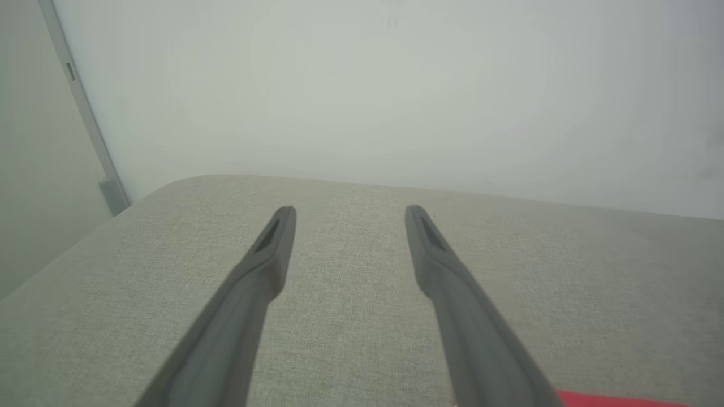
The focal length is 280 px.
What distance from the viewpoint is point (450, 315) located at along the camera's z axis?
6.6cm

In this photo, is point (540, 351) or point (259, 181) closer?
point (540, 351)

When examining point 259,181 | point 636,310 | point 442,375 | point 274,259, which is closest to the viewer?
point 274,259

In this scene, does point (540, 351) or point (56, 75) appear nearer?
point (540, 351)

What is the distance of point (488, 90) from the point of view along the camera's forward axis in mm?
555

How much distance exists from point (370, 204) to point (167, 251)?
0.259m

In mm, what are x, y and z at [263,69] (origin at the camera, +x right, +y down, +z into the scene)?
(-206, -263, 585)

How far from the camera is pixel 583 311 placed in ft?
0.819

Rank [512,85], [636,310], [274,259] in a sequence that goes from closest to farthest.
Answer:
[274,259] < [636,310] < [512,85]

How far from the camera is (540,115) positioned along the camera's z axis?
0.568 m

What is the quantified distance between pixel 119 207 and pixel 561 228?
1072 mm

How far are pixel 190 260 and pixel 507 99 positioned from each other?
613mm

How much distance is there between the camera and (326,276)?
280mm

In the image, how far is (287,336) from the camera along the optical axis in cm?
22.2

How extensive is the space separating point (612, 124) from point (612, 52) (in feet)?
0.475

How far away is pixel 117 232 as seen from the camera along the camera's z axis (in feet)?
1.130

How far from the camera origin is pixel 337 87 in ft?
1.916

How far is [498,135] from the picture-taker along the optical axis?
59.8cm

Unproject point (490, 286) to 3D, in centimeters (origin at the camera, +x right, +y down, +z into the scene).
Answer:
(13.0, 9.3, 27.4)

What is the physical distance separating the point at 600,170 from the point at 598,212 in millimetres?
273

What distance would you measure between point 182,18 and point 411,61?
1.559 feet

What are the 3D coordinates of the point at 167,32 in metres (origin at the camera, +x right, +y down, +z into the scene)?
(-0.409, -0.341, 0.570)

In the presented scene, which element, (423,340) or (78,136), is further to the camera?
(78,136)
